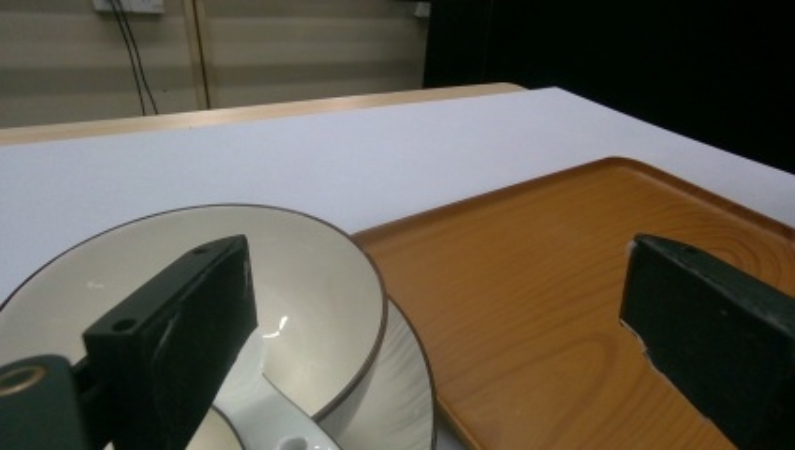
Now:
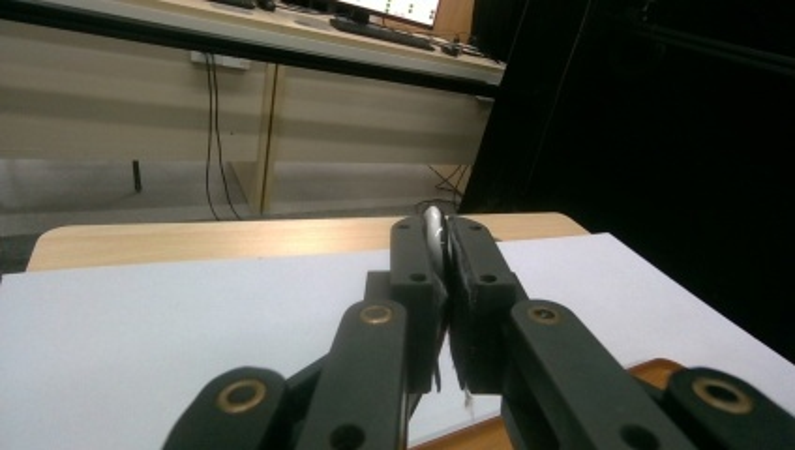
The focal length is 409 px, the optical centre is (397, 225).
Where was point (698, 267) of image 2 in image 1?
hidden
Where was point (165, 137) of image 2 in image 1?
[92, 104]
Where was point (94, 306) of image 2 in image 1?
[0, 176]
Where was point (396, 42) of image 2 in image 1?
out of view
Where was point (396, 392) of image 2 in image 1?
on the gripper
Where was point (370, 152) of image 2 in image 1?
[316, 91]
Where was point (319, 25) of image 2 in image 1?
out of view
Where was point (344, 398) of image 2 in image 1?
on the gripper
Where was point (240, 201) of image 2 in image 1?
hidden
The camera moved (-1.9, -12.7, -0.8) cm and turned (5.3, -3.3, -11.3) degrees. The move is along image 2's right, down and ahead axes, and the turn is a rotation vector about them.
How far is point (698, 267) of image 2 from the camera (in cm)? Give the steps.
Match in image 1: hidden, so can't triangulate
Depth by eye ≈ 113.4 cm
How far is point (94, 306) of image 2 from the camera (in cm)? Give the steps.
Match in image 1: (0, 176)
Lens distortion: small
Corrected for the turn = (0, 176) rotated by (-5.3, 3.3, 11.3) degrees = (61, 146)
Parallax in y = 146 - 306 = -160 px
Pixels from centre = 146 - 225 = -79 px
Depth = (focal length × move down - pixels from centre × move ahead) / parallax = (409 × (-12.7) - (-79) × (-0.8)) / (-160) = (-5194.3 - 63.2) / (-160) = -5257.5 / (-160) = 32.9 cm
